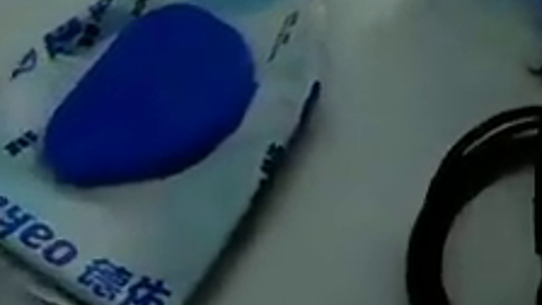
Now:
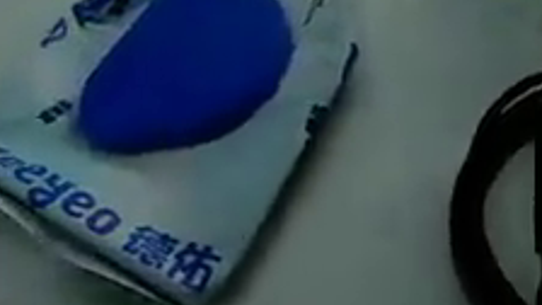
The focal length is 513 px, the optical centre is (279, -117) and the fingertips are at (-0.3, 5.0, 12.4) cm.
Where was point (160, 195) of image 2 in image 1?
[119, 228]
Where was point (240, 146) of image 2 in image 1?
[198, 182]
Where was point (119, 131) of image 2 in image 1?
[85, 164]
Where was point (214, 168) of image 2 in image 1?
[172, 203]
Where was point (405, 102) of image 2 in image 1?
[369, 139]
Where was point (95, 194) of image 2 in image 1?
[53, 227]
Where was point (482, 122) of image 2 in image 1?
[443, 163]
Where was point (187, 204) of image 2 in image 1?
[145, 238]
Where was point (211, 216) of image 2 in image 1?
[166, 251]
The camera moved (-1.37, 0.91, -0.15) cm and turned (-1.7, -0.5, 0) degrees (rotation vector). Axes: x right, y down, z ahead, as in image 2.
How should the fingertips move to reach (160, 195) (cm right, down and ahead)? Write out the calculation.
In image 1: (119, 228)
Lens distortion: too large to triangulate
Depth by eye: about 14.2 cm
Right of the camera: about -3.9 cm
Down from the camera: about 10.2 cm
From the fingertips = (right, down, depth) - fingertips = (-3.9, 10.2, 14.2) - (-0.3, 5.0, 12.4) = (-3.6, 5.2, 1.8) cm
If I closed now, would that point be between the fingertips? no
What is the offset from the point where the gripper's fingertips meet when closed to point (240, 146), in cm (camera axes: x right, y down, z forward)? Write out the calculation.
In image 1: (198, 182)
Lens distortion: too large to triangulate
Depth by eye: about 16.0 cm
Right of the camera: about -1.3 cm
Down from the camera: about 9.1 cm
From the fingertips = (right, down, depth) - fingertips = (-1.3, 9.1, 16.0) - (-0.3, 5.0, 12.4) = (-1.0, 4.1, 3.6) cm
If I closed now, would that point be between the fingertips? no
